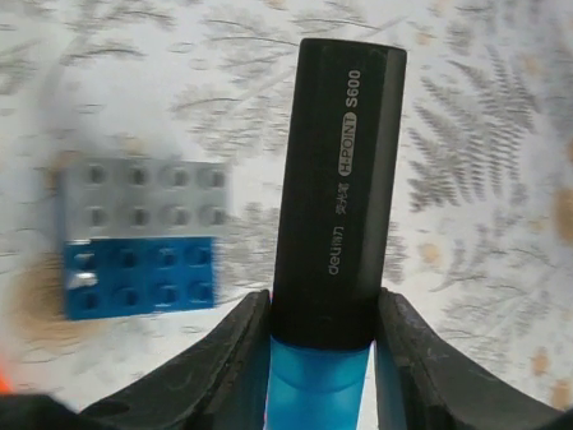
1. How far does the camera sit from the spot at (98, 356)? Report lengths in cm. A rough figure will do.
25
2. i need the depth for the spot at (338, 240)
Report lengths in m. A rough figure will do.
0.13
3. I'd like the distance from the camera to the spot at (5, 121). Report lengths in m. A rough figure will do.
0.24
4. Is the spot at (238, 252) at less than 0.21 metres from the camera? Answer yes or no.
No.
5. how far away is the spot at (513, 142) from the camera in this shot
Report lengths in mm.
391
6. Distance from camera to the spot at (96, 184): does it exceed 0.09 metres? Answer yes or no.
Yes.
